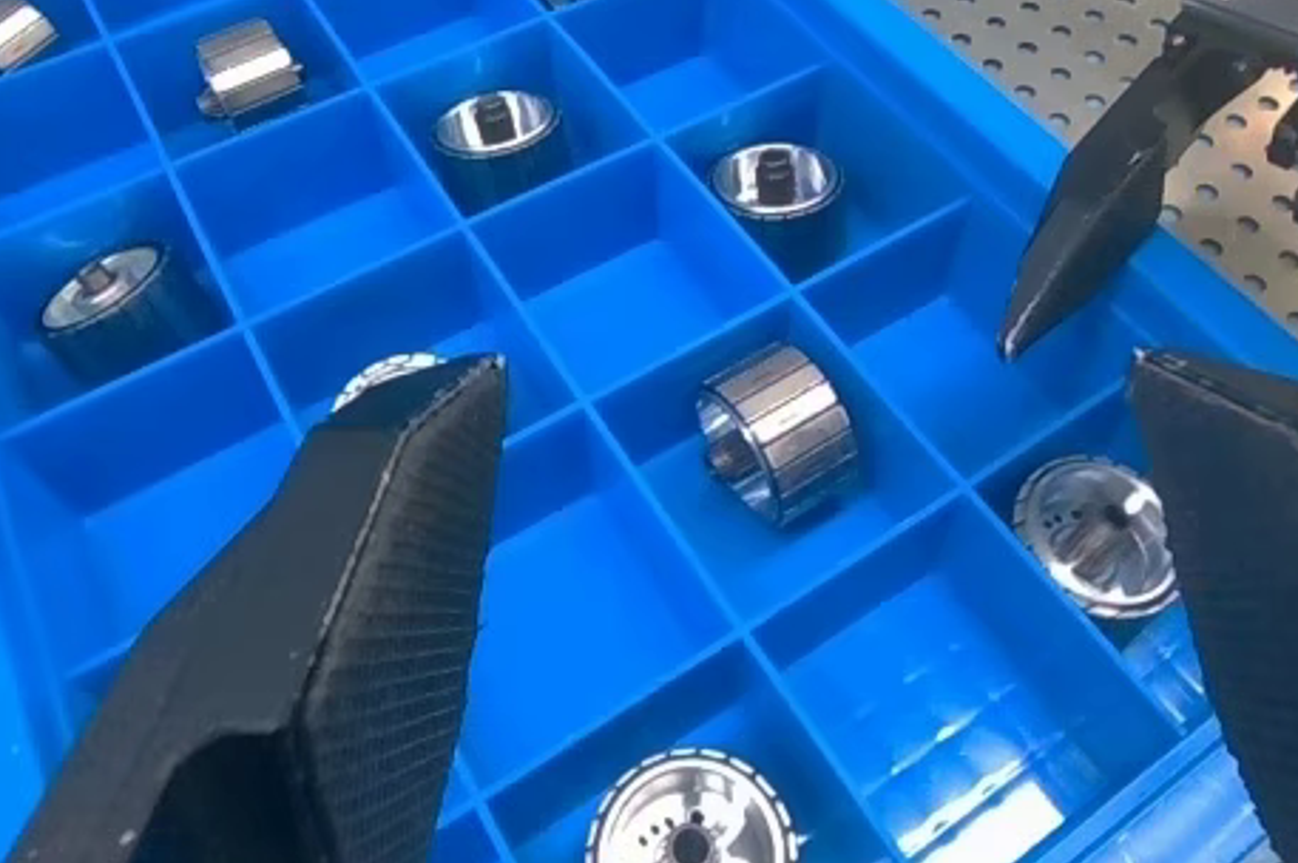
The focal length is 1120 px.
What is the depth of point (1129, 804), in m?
0.160
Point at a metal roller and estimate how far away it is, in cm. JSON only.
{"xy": [771, 413], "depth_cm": 22.6}
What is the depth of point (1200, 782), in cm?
16.0
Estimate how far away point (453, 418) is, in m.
0.089
